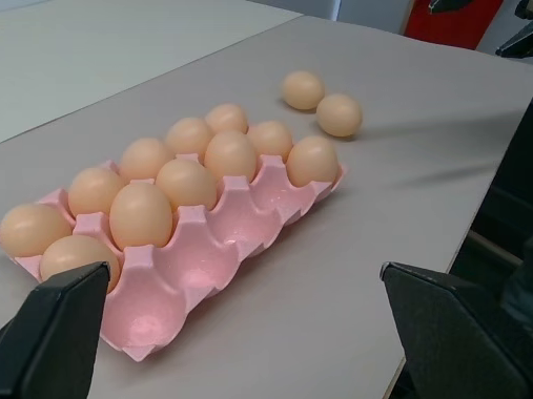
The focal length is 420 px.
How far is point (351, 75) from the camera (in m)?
0.529
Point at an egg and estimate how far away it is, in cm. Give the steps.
Position in the image: (35, 225)
Edge pixels: (3, 247), (57, 211)
Apparent size = sqrt((57 - 3)^2 + (247 - 211)^2) = 65 px
True size: about 3.7 cm
Distance from the camera = focal length * true size / apparent size = 420 * 3.7 / 65 = 23.9 cm
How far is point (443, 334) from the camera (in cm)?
7.9
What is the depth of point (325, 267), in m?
0.277
